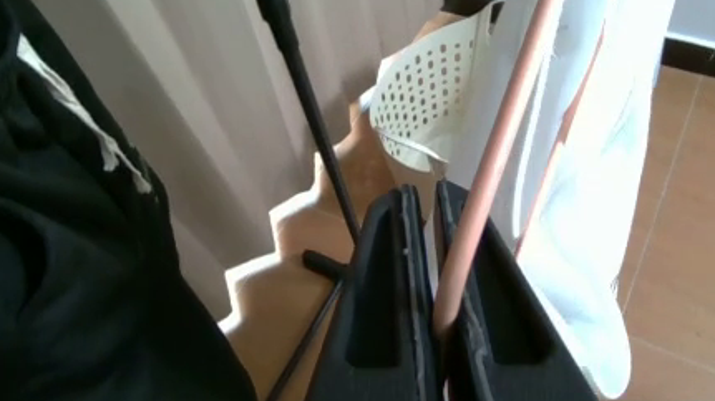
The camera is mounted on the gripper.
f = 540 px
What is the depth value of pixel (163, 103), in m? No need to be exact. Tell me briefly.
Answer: Along the camera's viewing axis, pixel (163, 103) is 0.86 m out.
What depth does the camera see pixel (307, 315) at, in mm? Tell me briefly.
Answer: Looking through the camera, pixel (307, 315) is about 1252 mm away.
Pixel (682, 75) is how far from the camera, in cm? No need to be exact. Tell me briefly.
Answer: In camera coordinates, pixel (682, 75) has a depth of 145 cm.
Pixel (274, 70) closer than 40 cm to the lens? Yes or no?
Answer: No.
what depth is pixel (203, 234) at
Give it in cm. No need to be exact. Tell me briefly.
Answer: In this image, the depth of pixel (203, 234) is roughly 106 cm.
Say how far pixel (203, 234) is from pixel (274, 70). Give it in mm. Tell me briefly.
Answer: The vector from pixel (203, 234) to pixel (274, 70) has a length of 344 mm.
